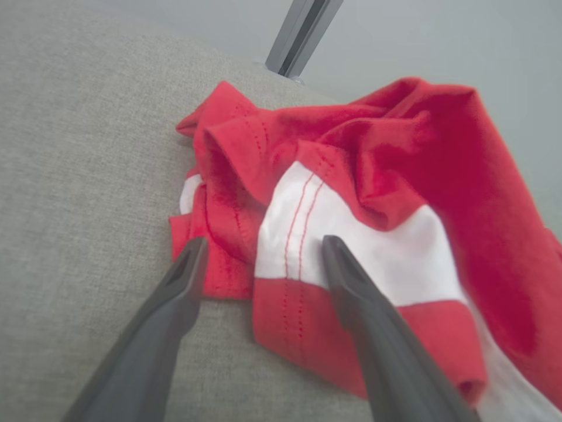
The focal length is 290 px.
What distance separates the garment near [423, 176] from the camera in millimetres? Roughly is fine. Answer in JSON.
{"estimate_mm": 119}

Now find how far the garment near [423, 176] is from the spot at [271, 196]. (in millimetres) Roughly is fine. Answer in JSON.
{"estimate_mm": 62}

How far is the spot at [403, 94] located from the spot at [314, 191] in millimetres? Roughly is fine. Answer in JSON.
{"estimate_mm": 53}

